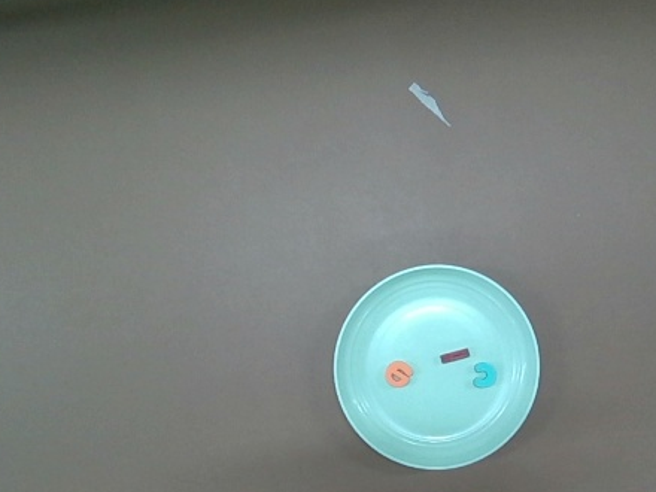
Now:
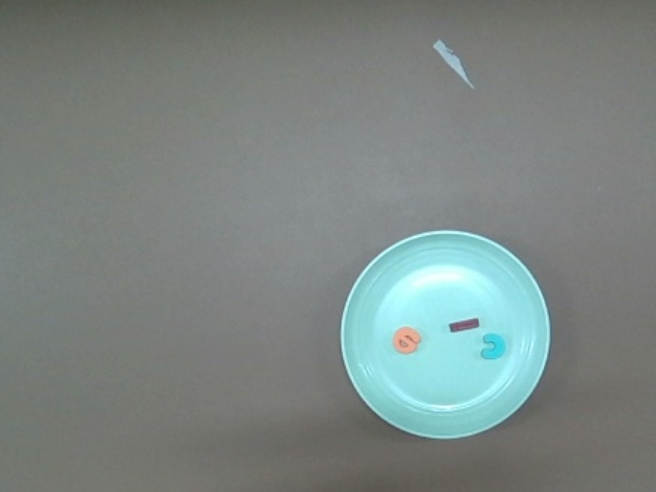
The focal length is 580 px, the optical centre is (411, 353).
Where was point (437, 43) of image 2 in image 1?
[413, 86]
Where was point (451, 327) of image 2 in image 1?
[442, 358]
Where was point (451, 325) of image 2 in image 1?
[441, 357]
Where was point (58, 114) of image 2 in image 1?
[48, 173]
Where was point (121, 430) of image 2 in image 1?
[120, 478]
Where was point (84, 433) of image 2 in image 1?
[83, 483]
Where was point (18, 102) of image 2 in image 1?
[9, 164]
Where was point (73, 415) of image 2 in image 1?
[72, 466]
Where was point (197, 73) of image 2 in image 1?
[182, 127]
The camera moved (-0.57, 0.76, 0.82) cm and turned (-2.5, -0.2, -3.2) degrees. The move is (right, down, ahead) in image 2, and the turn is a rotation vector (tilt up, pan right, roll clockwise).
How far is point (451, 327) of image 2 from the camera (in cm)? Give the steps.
In image 1: (442, 358)
Lens distortion: small
Corrected for the turn = (442, 358) rotated by (2.5, 0.2, 3.2) degrees = (444, 334)
Disparity in x = 444 − 451 = -7 px, too small to triangulate
Depth ≈ 56.4 cm
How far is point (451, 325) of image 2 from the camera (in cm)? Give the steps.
In image 1: (441, 357)
Lens distortion: small
Corrected for the turn = (441, 357) rotated by (2.5, 0.2, 3.2) degrees = (443, 333)
Disparity in x = 443 − 451 = -8 px, too small to triangulate
Depth ≈ 56.4 cm
